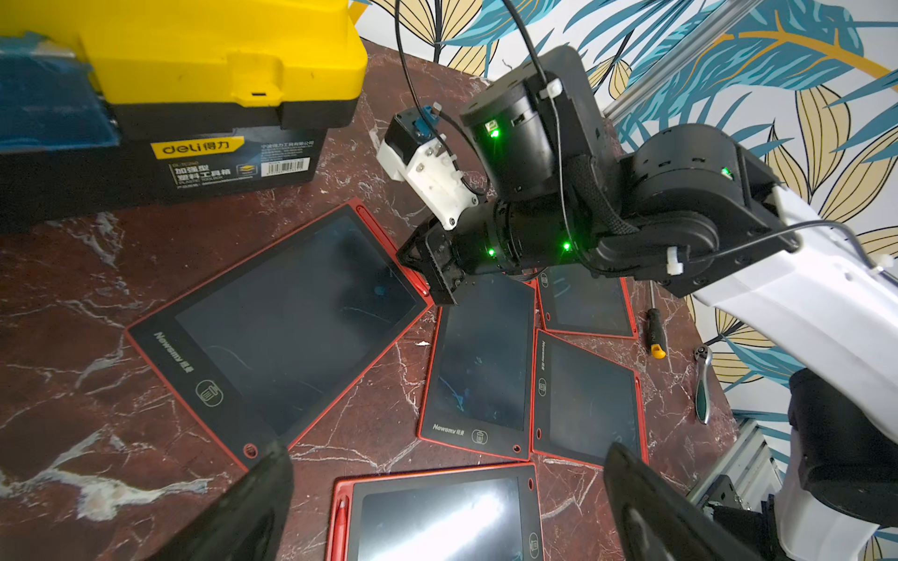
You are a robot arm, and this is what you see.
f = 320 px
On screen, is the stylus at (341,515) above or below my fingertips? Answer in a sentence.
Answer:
The stylus at (341,515) appears below the fingertips in the image.
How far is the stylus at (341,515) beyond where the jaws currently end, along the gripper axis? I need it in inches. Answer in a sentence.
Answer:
The stylus at (341,515) is 3.3 in ahead.
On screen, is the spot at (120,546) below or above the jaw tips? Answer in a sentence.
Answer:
The spot at (120,546) appears below the jaw tips in the image.
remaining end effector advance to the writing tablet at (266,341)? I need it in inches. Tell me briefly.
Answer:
6.1 in or so.
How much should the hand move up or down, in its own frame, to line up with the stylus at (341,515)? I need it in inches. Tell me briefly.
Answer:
About 7.4 in down.
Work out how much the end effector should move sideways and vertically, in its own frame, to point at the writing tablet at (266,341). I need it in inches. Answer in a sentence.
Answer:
The gripper should go 6.1 in to the left and 3.1 in down.
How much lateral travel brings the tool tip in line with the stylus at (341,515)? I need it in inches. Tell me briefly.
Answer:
Estimate: 3.4 in to the left.
